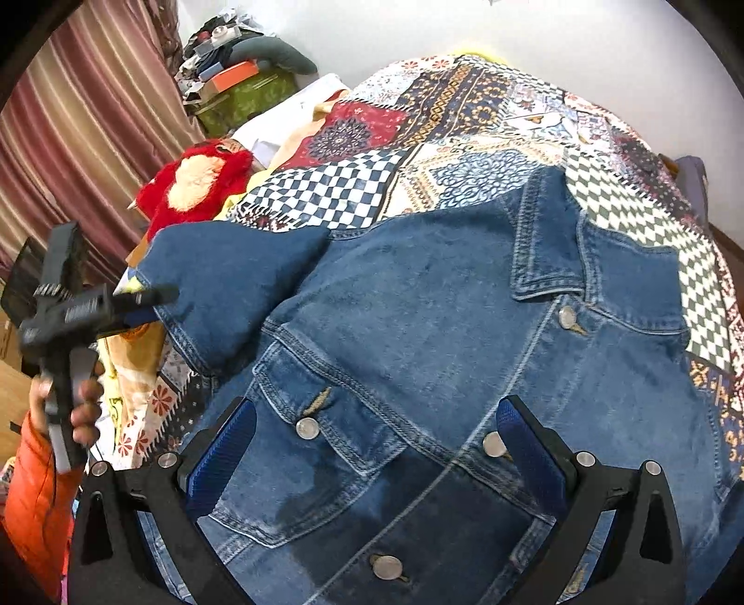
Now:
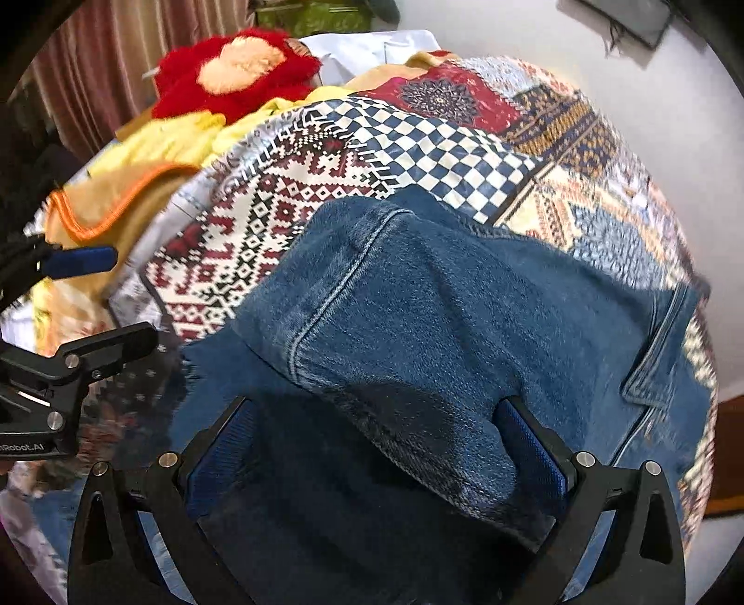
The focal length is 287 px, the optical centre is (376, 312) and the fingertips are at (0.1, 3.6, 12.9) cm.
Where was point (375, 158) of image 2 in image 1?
[289, 217]
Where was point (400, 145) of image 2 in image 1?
[303, 199]
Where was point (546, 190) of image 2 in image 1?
[409, 172]
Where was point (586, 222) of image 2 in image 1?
[447, 176]
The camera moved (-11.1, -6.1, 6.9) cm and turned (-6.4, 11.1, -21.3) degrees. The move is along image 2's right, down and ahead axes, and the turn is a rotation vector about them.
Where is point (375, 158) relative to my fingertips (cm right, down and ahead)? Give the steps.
Match in image 1: (289, 217)
Lens distortion: significant, but it mostly cancels in the depth
Corrected for the turn = (289, 217) rotated by (6.4, -11.1, 21.3) degrees = (272, 132)
Parallax in x = 272 - 375 = -103 px
Pixels from centre = 272 - 376 = -104 px
Depth = (focal length * move right - pixels from centre * move ahead) / parallax = (287 * (-11.1) - (-104) * 6.9) / (-103) = (-3185.7 - (-717.6)) / (-103) = -2468.1 / (-103) = 24.0 cm
Right of the camera: about -0.1 cm
Down from the camera: about -14.3 cm
Offset = (right, down, depth) - fingertips = (-0.1, -14.3, 24.0) - (0.1, 3.6, 12.9) = (-0.2, -17.9, 11.1) cm
Between the fingers? no
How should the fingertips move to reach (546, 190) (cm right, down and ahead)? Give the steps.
Match in image 1: (409, 172)
Lens distortion: too large to triangulate
Depth by eye: about 21.1 cm
Right of the camera: about 15.6 cm
Down from the camera: about -11.1 cm
Offset = (right, down, depth) - fingertips = (15.6, -11.1, 21.1) - (0.1, 3.6, 12.9) = (15.5, -14.7, 8.2) cm
Between the fingers? no
